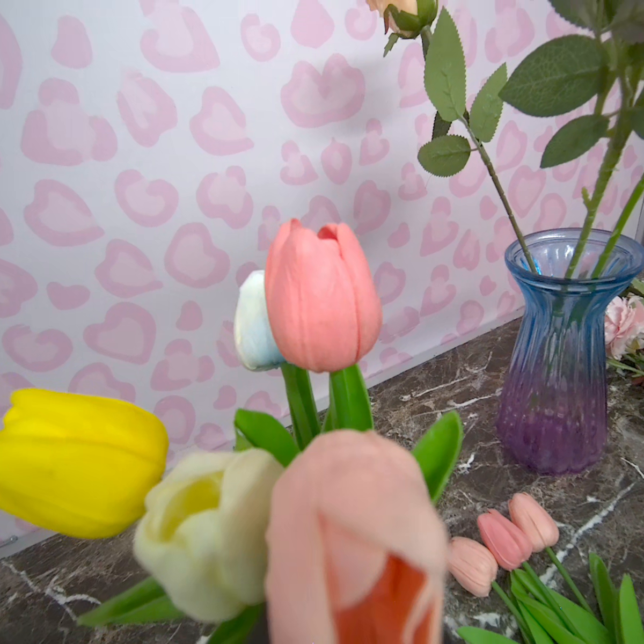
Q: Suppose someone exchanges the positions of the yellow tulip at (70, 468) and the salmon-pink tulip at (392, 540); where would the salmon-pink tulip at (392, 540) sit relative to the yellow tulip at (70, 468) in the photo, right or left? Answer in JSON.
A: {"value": "left"}
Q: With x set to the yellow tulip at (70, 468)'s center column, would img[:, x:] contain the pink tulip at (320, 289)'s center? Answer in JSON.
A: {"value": "yes"}
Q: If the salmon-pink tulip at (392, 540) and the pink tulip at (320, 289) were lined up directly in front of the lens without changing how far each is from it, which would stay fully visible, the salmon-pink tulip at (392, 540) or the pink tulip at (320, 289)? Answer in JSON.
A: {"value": "the salmon-pink tulip"}
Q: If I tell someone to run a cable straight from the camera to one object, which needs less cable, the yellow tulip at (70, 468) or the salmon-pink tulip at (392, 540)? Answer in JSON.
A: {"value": "the salmon-pink tulip"}
